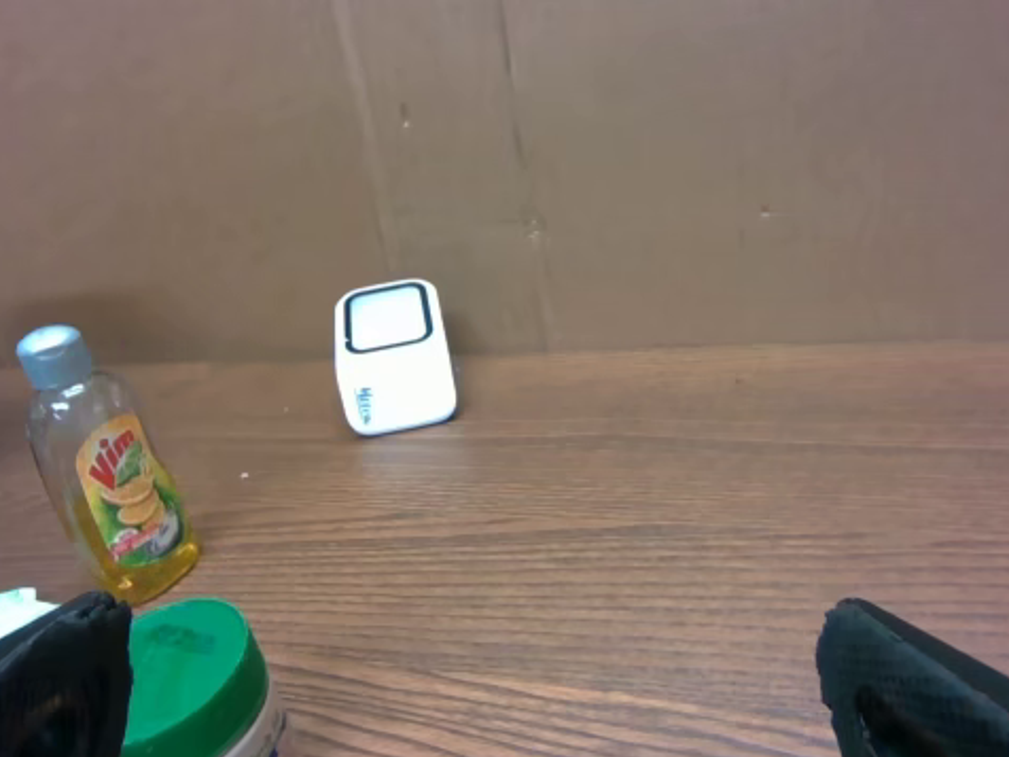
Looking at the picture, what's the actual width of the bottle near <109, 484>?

approximately 6.3 cm

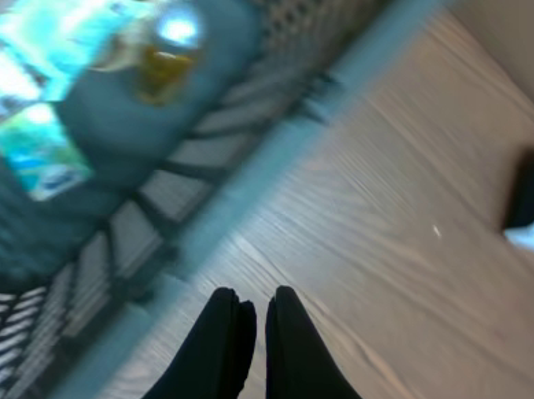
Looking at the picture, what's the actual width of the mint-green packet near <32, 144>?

approximately 5.1 cm

